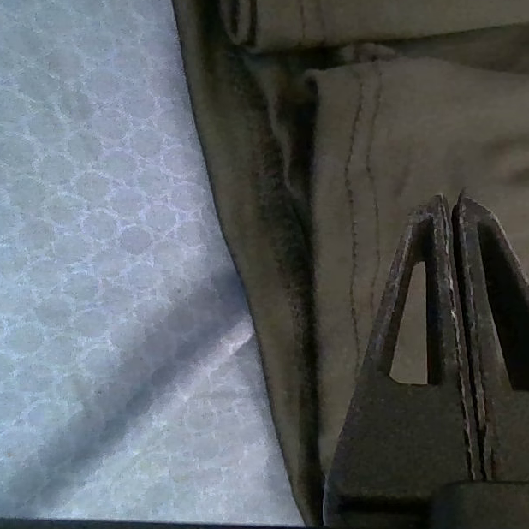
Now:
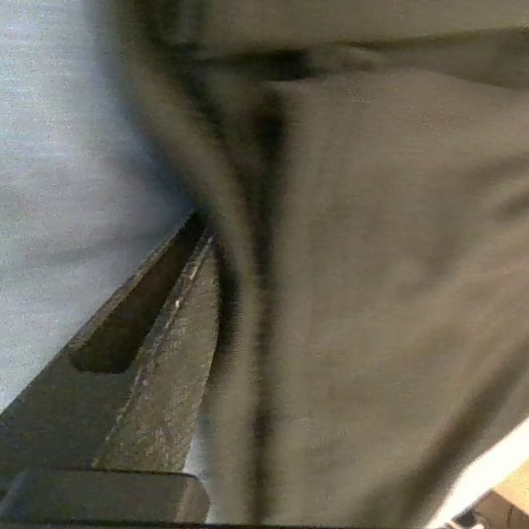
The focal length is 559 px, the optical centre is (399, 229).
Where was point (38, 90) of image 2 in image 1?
[123, 85]
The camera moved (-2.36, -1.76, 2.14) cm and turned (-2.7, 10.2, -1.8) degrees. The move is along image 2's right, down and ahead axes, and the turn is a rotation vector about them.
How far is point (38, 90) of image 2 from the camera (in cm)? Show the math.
Match in image 1: (123, 85)
Lens distortion: small
Corrected for the turn = (123, 85) rotated by (2.7, -10.2, 1.8) degrees = (-14, 27)
Shift in y = 27 - 90 = -63 px
Pixels from centre = 27 - 229 = -202 px
Depth = (focal length * move down - pixels from centre * move ahead) / shift = (559 * (-1.76) - (-202) * 2.14) / (-63) = (-983.84 - (-432.28)) / (-63) = -551.56 / (-63) = 8.8 cm
